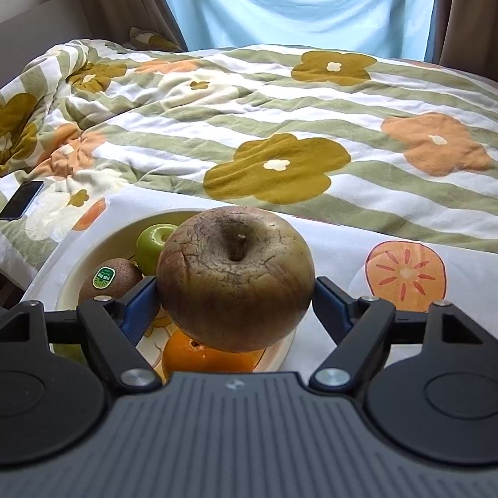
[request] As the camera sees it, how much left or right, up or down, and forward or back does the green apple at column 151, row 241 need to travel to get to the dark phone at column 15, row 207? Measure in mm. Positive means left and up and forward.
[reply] +475, +20, +431
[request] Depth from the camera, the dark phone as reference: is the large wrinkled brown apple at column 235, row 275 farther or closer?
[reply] closer
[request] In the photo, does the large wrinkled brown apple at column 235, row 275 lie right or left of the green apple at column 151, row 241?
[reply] right
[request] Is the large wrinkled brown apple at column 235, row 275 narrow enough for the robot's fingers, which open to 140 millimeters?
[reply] Yes
